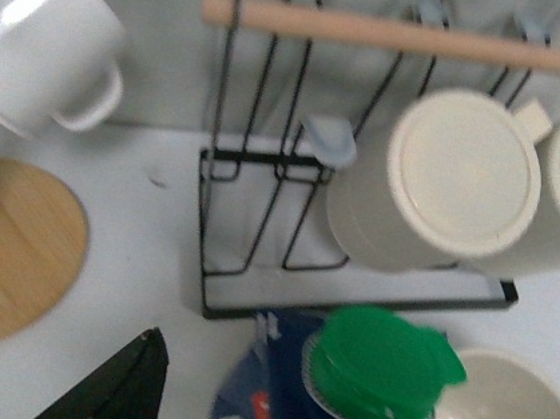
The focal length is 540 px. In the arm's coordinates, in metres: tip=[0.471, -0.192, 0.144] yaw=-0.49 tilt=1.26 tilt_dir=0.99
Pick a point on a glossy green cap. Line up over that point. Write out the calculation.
Glossy green cap: at (382, 371)
Going straight down, the gripper lands at: (348, 370)
Error right in the image ≈ 0.008 m
Error up in the image ≈ 0.001 m
Image right, in the arm's axes = (cos(yaw), sin(yaw)) = (cos(-0.49), sin(-0.49)) = (0.882, -0.471)
Image up, in the arm's axes = (-sin(yaw), cos(yaw)) = (0.471, 0.882)
Move = error right × image right + error up × image up = 0.008 × (0.882, -0.471) + 0.001 × (0.471, 0.882) = (0.008, -0.003) m
Target = tip + move = (0.471, -0.192) + (0.008, -0.003) = (0.479, -0.195) m
Length of the move = √(0.008² + (-0.003)²) = 0.009 m
Lined up to begin with (within 0.02 m)? 0.009 < 0.02, so yes
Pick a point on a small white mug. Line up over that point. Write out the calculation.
Small white mug: at (14, 22)
Going straight down, the gripper lands at: (348, 370)
Error right in the image ≈ -0.125 m
Error up in the image ≈ 0.144 m
Image right, in the arm's axes = (cos(yaw), sin(yaw)) = (cos(-0.49), sin(-0.49)) = (0.882, -0.471)
Image up, in the arm's axes = (-sin(yaw), cos(yaw)) = (0.471, 0.882)
Move = error right × image right + error up × image up = -0.125 × (0.882, -0.471) + 0.144 × (0.471, 0.882) = (-0.042, 0.186) m
Target = tip + move = (0.471, -0.192) + (-0.042, 0.186) = (0.429, -0.006) m
Length of the move = √((-0.042)² + 0.186²) = 0.191 m
Lined up to begin with (within 0.02 m)? 0.191 ≥ 0.02, so no
